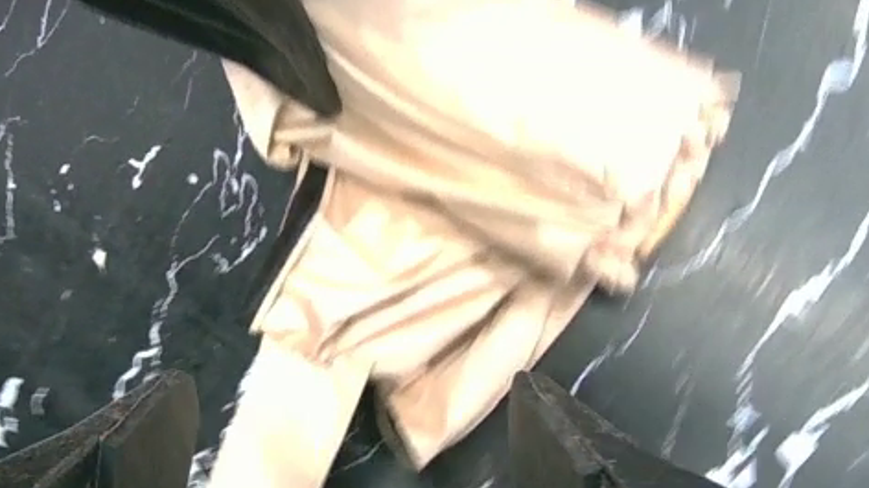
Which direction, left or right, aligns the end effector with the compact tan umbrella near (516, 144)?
The answer is right.
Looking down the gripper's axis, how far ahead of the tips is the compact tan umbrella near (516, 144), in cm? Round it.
That'd be 5 cm.
